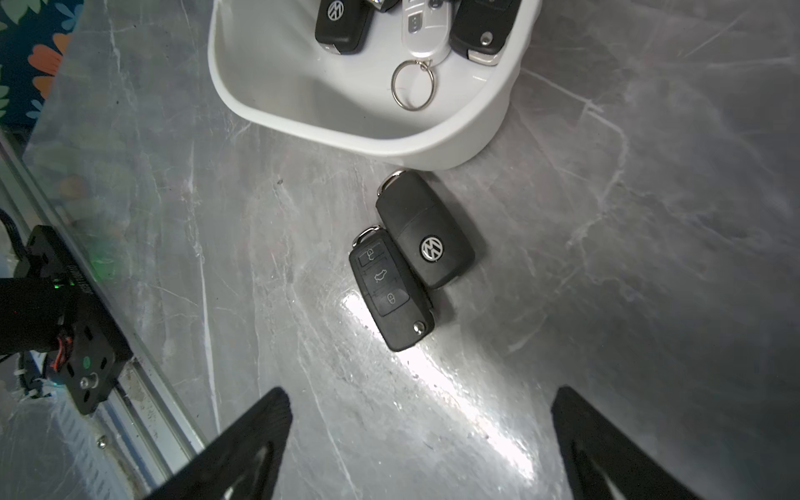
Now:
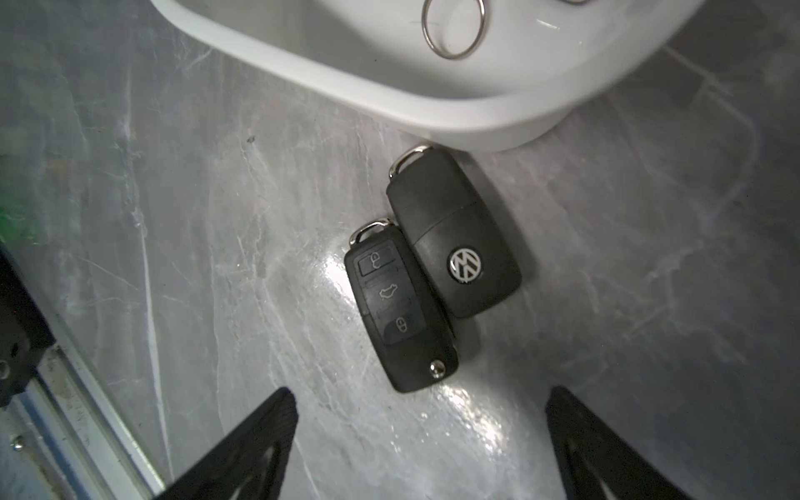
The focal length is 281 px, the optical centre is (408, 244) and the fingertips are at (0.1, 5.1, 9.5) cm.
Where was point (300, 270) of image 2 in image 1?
[318, 273]
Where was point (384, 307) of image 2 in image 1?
[378, 287]
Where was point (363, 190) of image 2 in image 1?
[361, 208]
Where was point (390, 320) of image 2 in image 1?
[383, 296]
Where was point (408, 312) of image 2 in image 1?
[395, 288]
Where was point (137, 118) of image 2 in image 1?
[198, 176]
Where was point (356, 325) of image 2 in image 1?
[362, 310]
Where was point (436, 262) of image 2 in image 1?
[412, 249]
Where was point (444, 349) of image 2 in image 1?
[423, 313]
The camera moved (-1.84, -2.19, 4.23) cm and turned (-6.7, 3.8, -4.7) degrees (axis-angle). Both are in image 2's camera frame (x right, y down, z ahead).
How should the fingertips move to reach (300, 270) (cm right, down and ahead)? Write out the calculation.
Match in image 1: (318, 273)
Lens distortion: small
Corrected for the turn = (318, 273) rotated by (6.7, -3.8, 4.7) degrees = (297, 232)
Parallax in y = 232 − 270 = -38 px
Pixels from centre = 232 − 244 = -12 px
Depth = (focal length × move down − pixels from centre × move ahead) ÷ parallax = (281 × (-2.19) − (-12) × 4.23) ÷ (-38) = (-615.39 − (-50.76)) ÷ (-38) = -564.63 ÷ (-38) = 14.9 cm
Right of the camera = (x − centre x) × depth ÷ focal length = (300 − 408) × 14.9 ÷ 281 = -5.7 cm
Down from the camera = (y − centre y) × depth ÷ focal length = (270 − 244) × 14.9 ÷ 281 = 1.4 cm
Offset = (right, down, depth) − fingertips = (-5.7, 1.4, 14.9) − (0.1, 5.1, 9.5) = (-5.8, -3.7, 5.4) cm
Between the fingers? no
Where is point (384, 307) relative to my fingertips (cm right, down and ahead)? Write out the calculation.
Match in image 1: (378, 287)
Lens distortion: small
Corrected for the turn = (378, 287) rotated by (6.7, -3.8, 4.7) degrees = (357, 251)
Parallax in y = 251 − 307 = -56 px
Pixels from centre = 251 − 244 = 7 px
Depth = (focal length × move down − pixels from centre × move ahead) ÷ parallax = (281 × (-2.19) − 7 × 4.23) ÷ (-56) = (-615.39 − 29.61) ÷ (-56) = -645 ÷ (-56) = 11.5 cm
Right of the camera ≈ -1.0 cm
Down from the camera ≈ 2.4 cm
Offset = (right, down, depth) − fingertips = (-1.0, 2.4, 11.5) − (0.1, 5.1, 9.5) = (-1.1, -2.7, 2.0) cm
Between the fingers? no
